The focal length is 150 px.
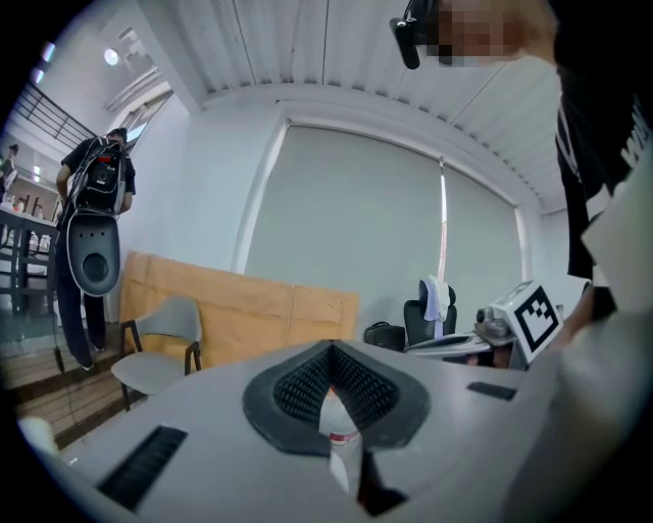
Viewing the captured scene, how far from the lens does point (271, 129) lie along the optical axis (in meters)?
1.057

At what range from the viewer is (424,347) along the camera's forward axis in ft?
0.531

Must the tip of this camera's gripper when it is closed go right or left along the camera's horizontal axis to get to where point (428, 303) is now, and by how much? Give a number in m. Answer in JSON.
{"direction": "right", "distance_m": 0.640}

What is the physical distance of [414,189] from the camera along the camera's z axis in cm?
129.7

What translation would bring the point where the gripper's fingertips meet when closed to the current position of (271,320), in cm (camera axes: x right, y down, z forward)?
(-35.1, 30.3, 77.1)

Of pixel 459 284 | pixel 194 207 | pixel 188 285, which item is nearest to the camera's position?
pixel 188 285

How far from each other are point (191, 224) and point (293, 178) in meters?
0.903

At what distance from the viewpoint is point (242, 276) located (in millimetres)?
894

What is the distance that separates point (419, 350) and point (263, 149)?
148.6cm

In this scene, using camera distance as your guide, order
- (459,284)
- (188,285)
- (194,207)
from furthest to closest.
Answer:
(459,284) → (194,207) → (188,285)

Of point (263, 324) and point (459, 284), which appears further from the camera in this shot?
point (459, 284)

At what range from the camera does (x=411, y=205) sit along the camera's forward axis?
127.9cm

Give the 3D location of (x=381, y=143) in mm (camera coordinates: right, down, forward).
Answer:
(549, -1227, 1311)

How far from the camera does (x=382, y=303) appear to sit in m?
1.194

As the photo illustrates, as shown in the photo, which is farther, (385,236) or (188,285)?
(385,236)

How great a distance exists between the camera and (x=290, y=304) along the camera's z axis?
2.956 feet

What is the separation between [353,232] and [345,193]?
13.60 inches

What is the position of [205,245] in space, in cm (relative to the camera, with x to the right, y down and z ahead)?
(-87.0, -11.8, 92.5)

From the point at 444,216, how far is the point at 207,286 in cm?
211.7

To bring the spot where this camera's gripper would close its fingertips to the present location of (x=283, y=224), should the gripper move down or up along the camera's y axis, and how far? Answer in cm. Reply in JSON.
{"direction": "up", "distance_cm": 35.2}

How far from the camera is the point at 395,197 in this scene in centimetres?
126.8

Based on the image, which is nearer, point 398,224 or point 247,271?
point 247,271

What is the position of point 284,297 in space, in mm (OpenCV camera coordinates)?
(-265, 216, 902)

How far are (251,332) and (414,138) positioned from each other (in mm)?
2262

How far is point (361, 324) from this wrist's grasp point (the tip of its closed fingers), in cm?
117.1

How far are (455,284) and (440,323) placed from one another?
66.6cm

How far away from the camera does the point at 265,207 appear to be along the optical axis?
3.809ft
